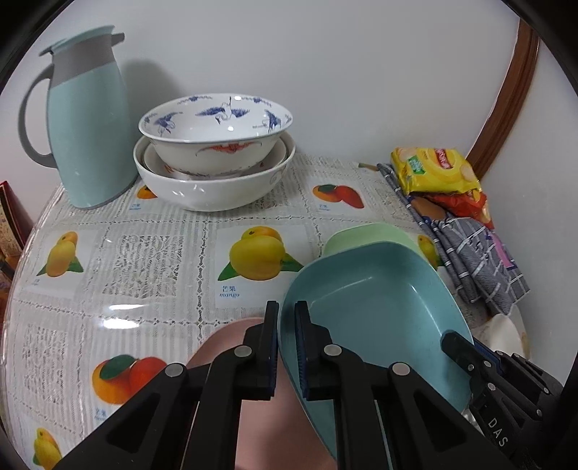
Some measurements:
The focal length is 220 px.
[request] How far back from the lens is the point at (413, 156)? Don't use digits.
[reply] Thirty-three centimetres
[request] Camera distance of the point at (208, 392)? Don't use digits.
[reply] Six centimetres
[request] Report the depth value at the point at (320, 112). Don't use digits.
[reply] Thirty-three centimetres
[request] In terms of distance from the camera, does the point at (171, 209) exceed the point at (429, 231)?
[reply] No
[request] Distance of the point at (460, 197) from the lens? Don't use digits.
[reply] Thirty-four centimetres
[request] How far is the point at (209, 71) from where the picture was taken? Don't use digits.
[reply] Twenty-three centimetres
